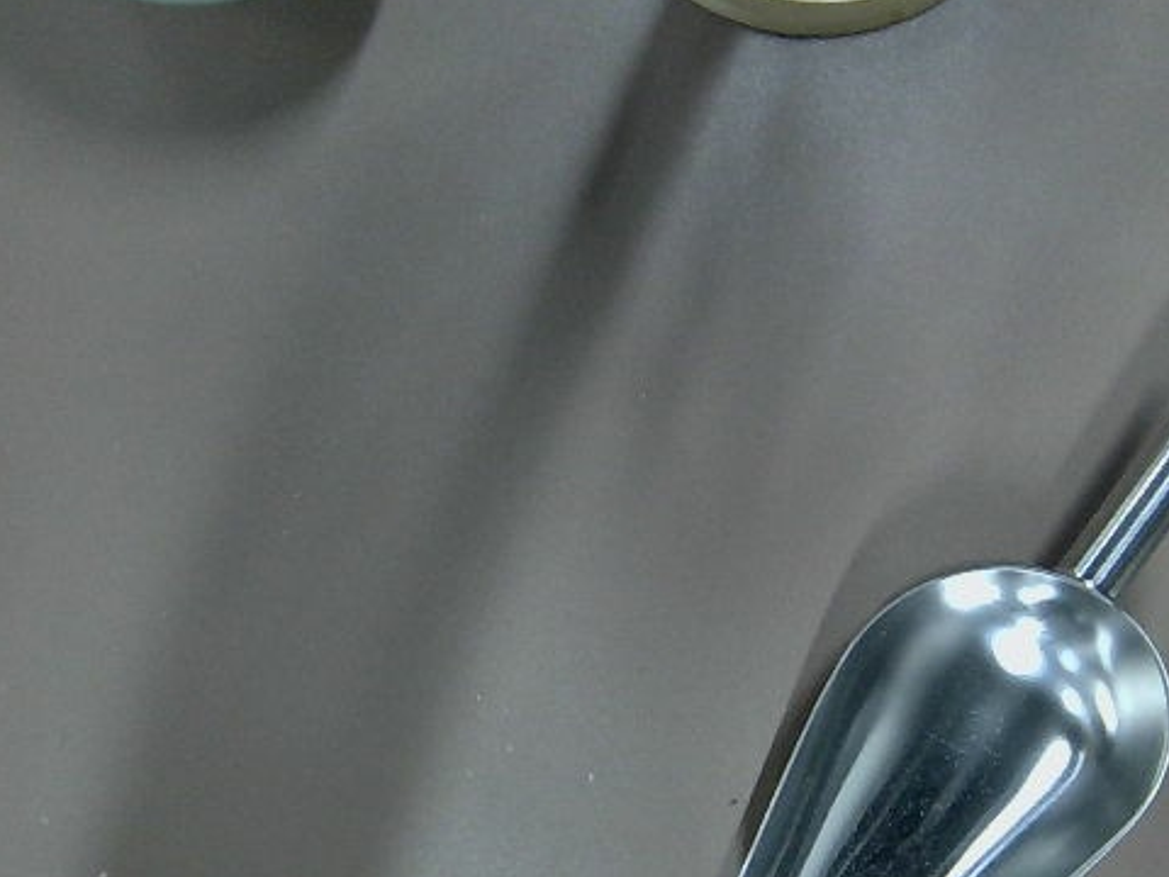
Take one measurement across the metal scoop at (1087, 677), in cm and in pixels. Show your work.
Actual size: about 7.6 cm
Endpoints: (979, 568), (1168, 758)
Size in pixels = sqrt((1168 - 979)^2 + (758 - 568)^2) = 268 px
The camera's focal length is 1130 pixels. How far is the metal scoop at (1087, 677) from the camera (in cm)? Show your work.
Distance from the camera = focal length * actual size / size in pixels = 1130 * 7.6 / 268 = 32.0 cm
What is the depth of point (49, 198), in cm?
33.8
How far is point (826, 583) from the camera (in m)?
0.354
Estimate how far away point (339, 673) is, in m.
0.348
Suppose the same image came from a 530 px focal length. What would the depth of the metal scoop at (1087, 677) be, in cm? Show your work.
Distance from the camera = focal length * actual size / size in pixels = 530 * 7.6 / 268 = 15.0 cm
